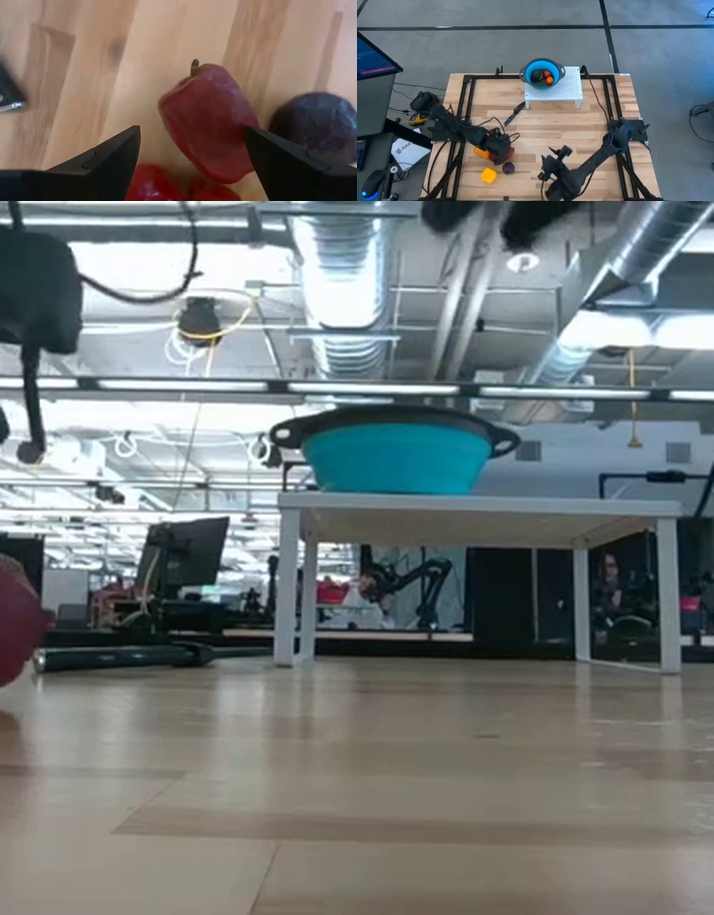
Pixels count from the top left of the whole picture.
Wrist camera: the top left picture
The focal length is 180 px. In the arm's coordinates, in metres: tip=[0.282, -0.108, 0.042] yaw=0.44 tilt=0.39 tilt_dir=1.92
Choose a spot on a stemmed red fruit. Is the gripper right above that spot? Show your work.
Stemmed red fruit: pixel (207, 131)
Spot straight below the gripper: (196, 133)
Gap right in the picture ≈ 0.007 m
Gap up in the picture ≈ 0.001 m
Picture right, in the arm's axes = (cos(yaw), sin(yaw)) = (cos(0.44), sin(0.44)) = (0.905, 0.426)
Picture up, in the arm's axes = (-sin(yaw), cos(yaw)) = (-0.426, 0.905)
Move = gap right * picture right + gap up * picture up = 0.007 * (0.905, 0.426) + 0.001 * (-0.426, 0.905) = (0.006, 0.004) m
Goal = tip + move = (0.282, -0.108) + (0.006, 0.004) = (0.288, -0.104) m
Distance to move = sqrt(0.006^2 + 0.004^2) = 0.007 m
Lined up (within 0.02 m)? 0.007 < 0.02, so yes
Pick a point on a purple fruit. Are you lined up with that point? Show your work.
Purple fruit: pixel (318, 125)
Spot straight below the gripper: (196, 133)
Gap right in the picture ≈ 0.084 m
Gap up in the picture ≈ 0.003 m
Picture right, in the arm's axes = (cos(yaw), sin(yaw)) = (cos(0.44), sin(0.44)) = (0.905, 0.426)
Picture up, in the arm's axes = (-sin(yaw), cos(yaw)) = (-0.426, 0.905)
Move = gap right * picture right + gap up * picture up = 0.084 * (0.905, 0.426) + 0.003 * (-0.426, 0.905) = (0.075, 0.038) m
Goal = tip + move = (0.282, -0.108) + (0.075, 0.038) = (0.357, -0.070) m
Distance to move = sqrt(0.075^2 + 0.038^2) = 0.084 m
Lined up (within 0.02 m)? 0.084 >= 0.02, so no
